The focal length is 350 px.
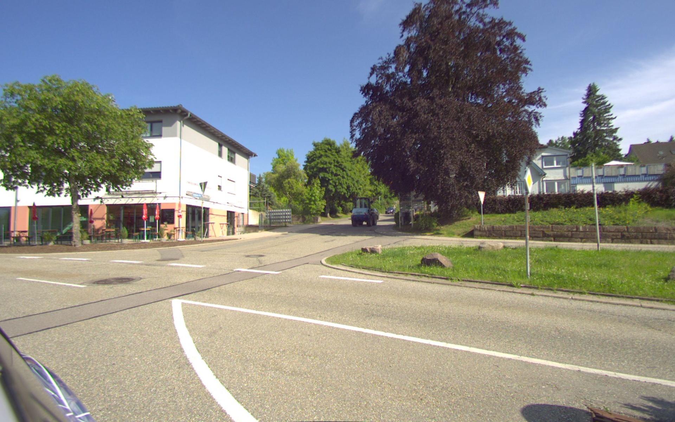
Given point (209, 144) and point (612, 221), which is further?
point (209, 144)

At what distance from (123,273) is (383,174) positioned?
18.7 meters

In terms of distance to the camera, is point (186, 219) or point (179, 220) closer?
point (179, 220)

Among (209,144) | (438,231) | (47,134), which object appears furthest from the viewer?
(209,144)

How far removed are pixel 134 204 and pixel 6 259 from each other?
363 inches

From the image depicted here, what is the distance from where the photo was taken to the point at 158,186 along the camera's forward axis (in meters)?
24.4

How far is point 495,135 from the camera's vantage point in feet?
70.7

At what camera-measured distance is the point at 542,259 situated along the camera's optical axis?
10213mm

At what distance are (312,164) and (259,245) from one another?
30.2 metres

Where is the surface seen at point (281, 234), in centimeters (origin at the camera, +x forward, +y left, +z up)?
(2825, 408, -193)

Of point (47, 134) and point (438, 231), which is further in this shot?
point (438, 231)

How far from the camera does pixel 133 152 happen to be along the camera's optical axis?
1791 cm

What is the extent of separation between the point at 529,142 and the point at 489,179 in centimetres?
309

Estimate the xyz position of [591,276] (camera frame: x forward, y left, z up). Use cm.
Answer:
(778, -575, -144)

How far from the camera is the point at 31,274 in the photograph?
10.5 metres

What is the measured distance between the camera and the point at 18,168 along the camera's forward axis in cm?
1666

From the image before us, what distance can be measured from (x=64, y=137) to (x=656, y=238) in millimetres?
28461

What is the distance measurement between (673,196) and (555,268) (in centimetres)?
2889

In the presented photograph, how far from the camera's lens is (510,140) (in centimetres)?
2247

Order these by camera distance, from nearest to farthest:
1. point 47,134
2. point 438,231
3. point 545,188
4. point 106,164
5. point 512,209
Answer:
1. point 47,134
2. point 106,164
3. point 438,231
4. point 512,209
5. point 545,188

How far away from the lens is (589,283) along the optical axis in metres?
7.29

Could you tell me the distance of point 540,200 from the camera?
1240 inches

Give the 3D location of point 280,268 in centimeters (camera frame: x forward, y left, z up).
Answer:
(1133, 166, -185)
